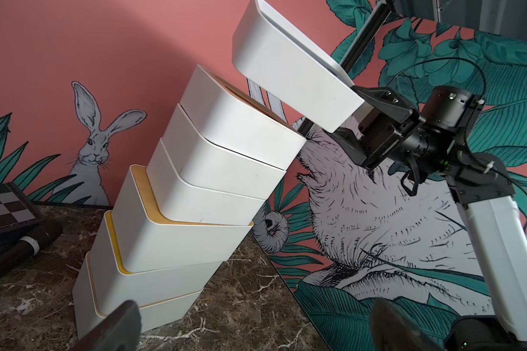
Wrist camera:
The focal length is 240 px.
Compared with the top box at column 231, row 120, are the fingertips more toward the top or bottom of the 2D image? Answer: Bottom.
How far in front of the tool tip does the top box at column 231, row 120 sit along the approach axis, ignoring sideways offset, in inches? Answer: 8.9 in.
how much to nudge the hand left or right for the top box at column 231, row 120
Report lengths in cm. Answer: Left by 2.5 cm.
